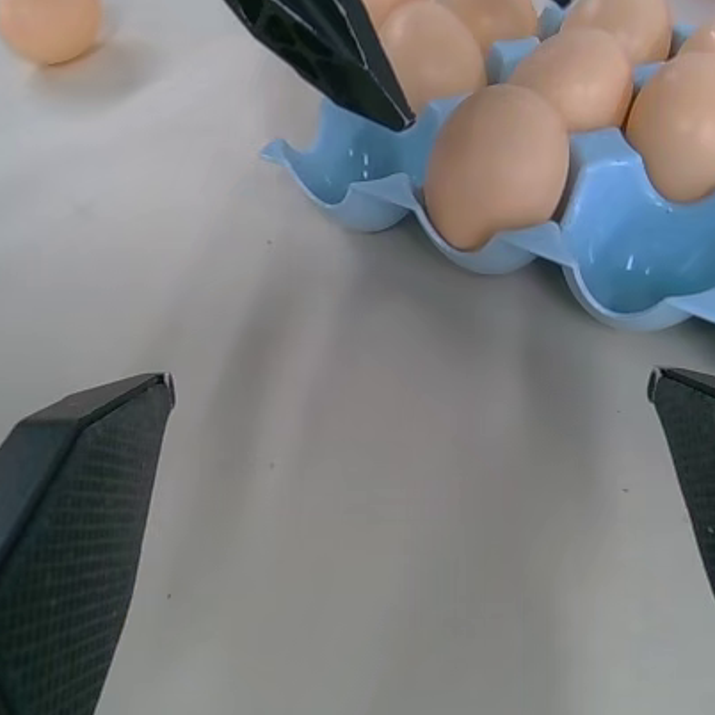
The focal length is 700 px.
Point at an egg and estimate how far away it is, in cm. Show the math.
Location: (502, 150)
Edge pixels: (424, 191), (566, 134)
Apparent size = √((566 − 424)² + (191 − 134)²) = 153 px
Real size ≈ 4.3 cm
Distance from the camera = focal length × real size / apparent size = 700 × 4.3 / 153 = 19.7 cm
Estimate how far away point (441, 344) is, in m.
0.202
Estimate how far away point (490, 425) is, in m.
0.183
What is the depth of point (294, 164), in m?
0.213
